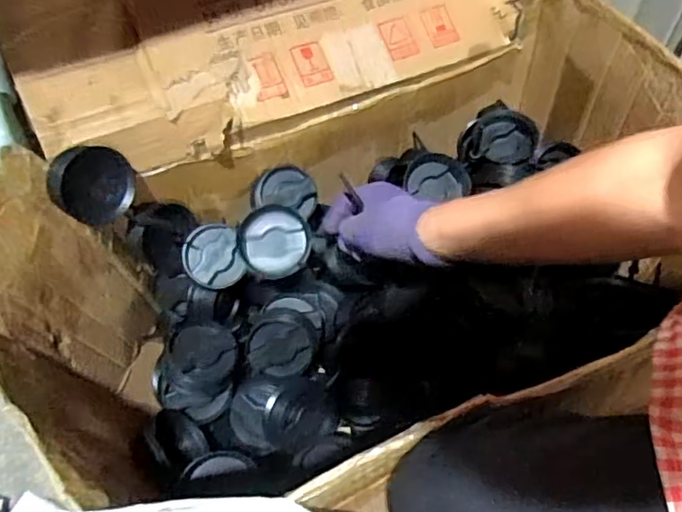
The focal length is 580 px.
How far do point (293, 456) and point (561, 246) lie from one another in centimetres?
33.5

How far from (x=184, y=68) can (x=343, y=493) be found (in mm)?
451

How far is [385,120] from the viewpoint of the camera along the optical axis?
70.2 centimetres

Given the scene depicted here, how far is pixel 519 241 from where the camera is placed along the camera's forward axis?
422 millimetres

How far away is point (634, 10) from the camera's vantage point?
848 millimetres

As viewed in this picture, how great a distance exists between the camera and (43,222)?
21.89 inches

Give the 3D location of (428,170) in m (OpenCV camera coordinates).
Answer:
(0.101, -0.098, 0.659)

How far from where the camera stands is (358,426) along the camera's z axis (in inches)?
23.08

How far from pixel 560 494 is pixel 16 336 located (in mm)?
430

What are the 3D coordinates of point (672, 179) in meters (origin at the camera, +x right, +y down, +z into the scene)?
(0.201, -0.046, 0.335)

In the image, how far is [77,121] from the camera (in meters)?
0.589

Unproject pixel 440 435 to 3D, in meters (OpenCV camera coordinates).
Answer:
(0.062, 0.111, 0.354)

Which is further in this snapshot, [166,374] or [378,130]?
[378,130]

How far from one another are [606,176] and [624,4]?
63.6cm

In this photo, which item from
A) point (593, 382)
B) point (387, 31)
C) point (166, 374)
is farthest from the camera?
point (387, 31)

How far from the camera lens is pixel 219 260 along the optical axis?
25.10 inches

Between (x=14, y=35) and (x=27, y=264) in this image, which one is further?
(x=14, y=35)

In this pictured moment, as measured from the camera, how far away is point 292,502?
1.148 feet

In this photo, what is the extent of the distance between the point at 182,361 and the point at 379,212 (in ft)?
0.835

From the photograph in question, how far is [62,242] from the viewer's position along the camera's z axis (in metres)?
0.575

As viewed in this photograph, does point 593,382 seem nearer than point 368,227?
Yes

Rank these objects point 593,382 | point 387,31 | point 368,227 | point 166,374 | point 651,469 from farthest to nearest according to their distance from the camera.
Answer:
point 387,31 > point 166,374 > point 368,227 > point 593,382 > point 651,469

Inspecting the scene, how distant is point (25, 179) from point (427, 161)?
0.398 metres
